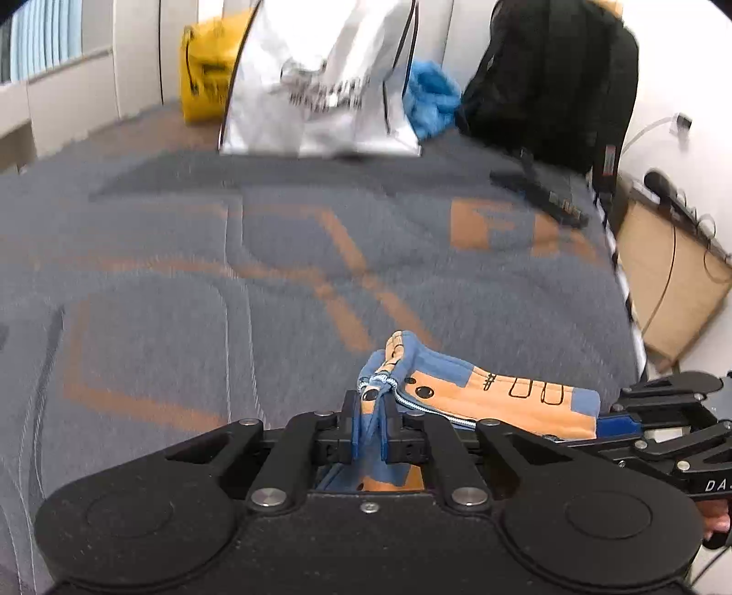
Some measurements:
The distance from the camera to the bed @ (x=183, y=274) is 268 millimeters.
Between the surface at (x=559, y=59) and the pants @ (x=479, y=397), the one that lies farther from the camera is the surface at (x=559, y=59).
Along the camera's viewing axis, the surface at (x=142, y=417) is 169 millimeters out.
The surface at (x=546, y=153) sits 595 millimeters from the camera.
